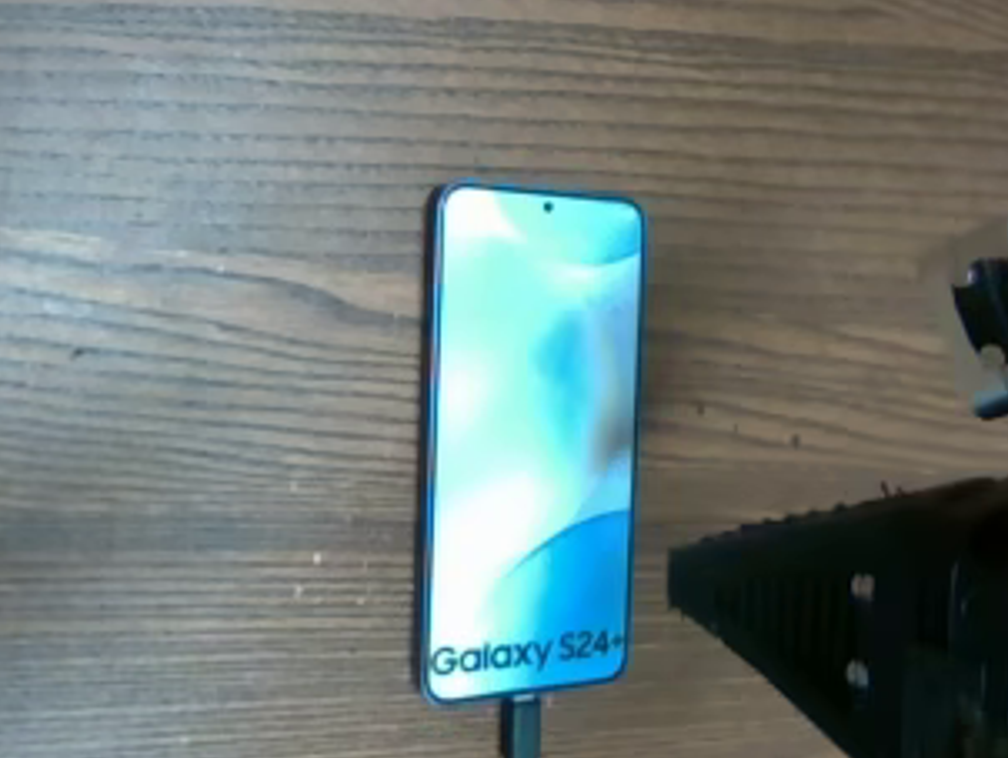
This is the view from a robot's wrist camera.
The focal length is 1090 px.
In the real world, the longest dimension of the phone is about 0.156 m.
